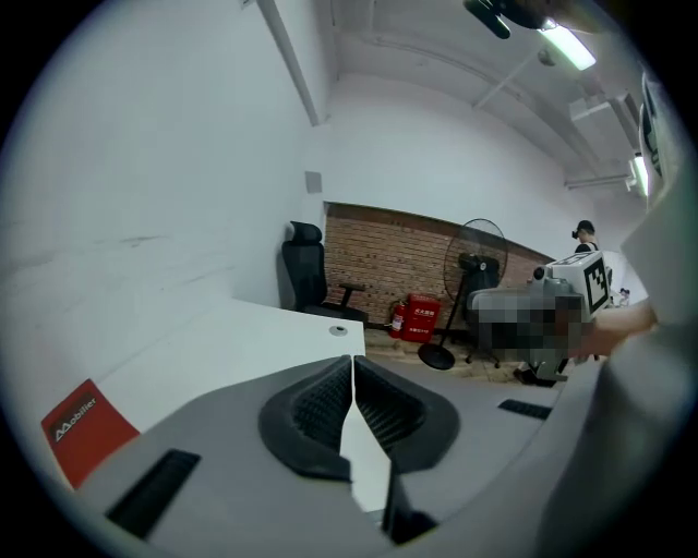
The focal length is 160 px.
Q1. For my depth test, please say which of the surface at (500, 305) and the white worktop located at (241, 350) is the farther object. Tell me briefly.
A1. the white worktop located at (241, 350)

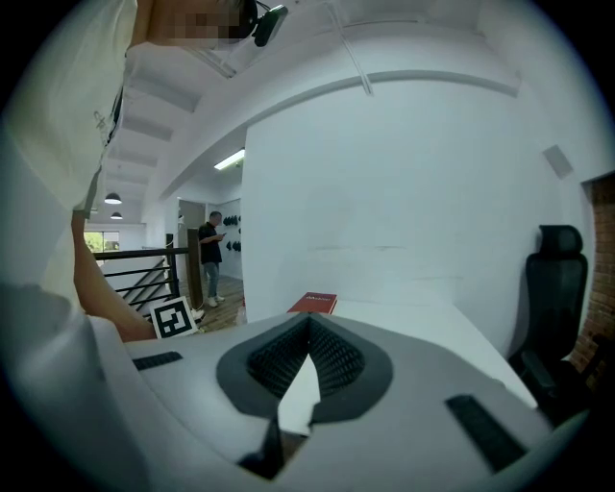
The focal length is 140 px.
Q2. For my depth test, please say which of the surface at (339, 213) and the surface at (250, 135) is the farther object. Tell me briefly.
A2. the surface at (250, 135)

